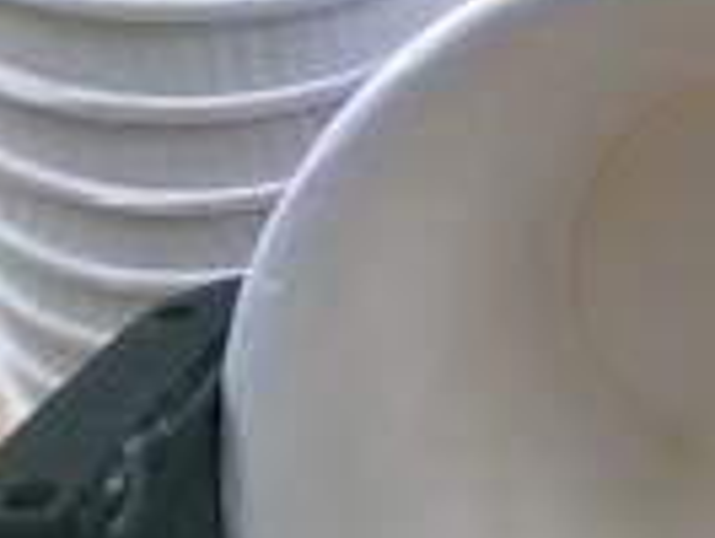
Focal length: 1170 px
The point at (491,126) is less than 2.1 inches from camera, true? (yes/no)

no

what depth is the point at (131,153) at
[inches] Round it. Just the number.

6

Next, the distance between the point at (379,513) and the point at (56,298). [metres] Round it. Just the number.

0.10

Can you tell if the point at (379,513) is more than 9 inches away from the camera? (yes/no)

no

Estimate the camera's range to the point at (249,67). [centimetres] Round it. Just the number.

15

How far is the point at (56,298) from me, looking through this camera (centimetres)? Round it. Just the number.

18

